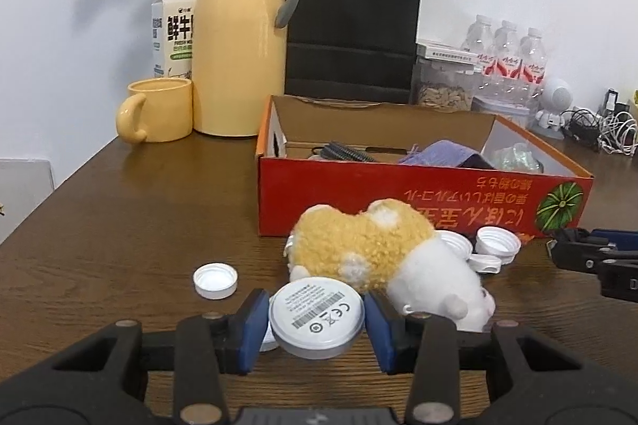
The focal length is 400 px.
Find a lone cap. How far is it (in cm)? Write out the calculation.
Location: (214, 281)
Edges: (192, 281), (237, 281)
Apparent span = 237 - 192 = 45 px
Actual span ≈ 3.1 cm
Distance = focal length · actual span / apparent span = 400 · 3.1 / 45 = 27.6 cm
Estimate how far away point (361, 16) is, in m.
0.62
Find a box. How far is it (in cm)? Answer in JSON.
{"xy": [427, 197], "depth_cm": 31.9}
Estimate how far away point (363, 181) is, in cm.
30.7
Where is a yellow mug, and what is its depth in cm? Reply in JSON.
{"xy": [158, 110], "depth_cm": 50.1}
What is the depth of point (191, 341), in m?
0.09
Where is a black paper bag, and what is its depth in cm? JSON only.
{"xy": [355, 16], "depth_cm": 61.8}
